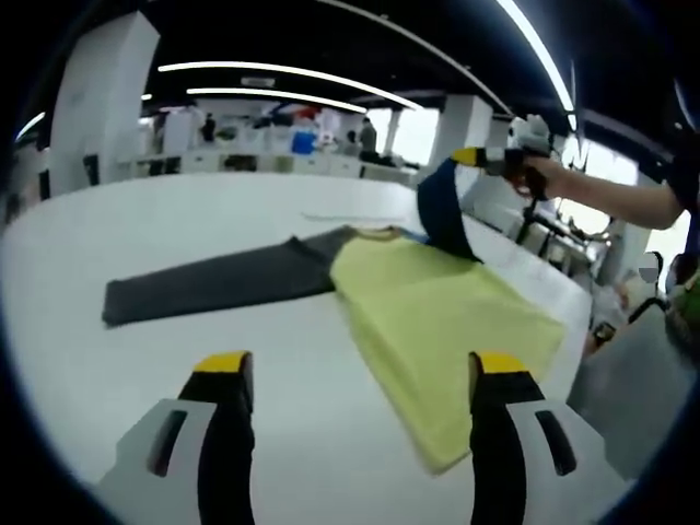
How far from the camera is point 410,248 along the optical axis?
460 mm

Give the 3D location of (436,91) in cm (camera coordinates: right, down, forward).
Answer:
(169.2, -360.0, 389.4)

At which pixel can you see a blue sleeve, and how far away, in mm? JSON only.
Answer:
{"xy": [442, 208], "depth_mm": 400}

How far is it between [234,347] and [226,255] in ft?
0.588

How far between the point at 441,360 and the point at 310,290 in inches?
6.91

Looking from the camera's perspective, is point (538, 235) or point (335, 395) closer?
point (335, 395)

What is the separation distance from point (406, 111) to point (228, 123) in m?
4.761

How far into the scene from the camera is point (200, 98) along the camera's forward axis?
153.40 inches

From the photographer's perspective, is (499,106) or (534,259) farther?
(499,106)

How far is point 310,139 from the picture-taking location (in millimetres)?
2269

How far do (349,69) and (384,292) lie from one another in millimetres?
5315

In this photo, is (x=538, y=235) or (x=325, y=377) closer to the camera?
(x=325, y=377)

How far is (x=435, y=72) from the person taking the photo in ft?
10.137

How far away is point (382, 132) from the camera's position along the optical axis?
5.739 m

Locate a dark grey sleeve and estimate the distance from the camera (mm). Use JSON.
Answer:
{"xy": [208, 286], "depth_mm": 244}

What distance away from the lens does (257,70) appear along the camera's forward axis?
3.744 metres

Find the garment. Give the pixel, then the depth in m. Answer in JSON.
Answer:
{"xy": [438, 316], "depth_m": 0.283}

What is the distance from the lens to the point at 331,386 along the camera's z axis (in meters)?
0.174

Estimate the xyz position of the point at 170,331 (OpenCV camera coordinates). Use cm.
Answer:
(-19.0, 7.5, 16.7)

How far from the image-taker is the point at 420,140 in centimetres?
500.9

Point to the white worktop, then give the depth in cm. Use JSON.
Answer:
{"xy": [163, 219], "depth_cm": 37.2}
